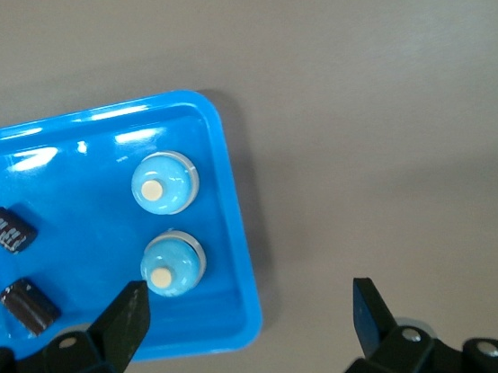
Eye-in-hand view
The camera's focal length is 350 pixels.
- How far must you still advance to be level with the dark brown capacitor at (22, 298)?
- 7.4 inches
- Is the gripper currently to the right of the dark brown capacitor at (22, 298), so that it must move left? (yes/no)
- Yes
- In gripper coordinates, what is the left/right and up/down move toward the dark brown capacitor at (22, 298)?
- 9.8 inches left and 4.3 inches down
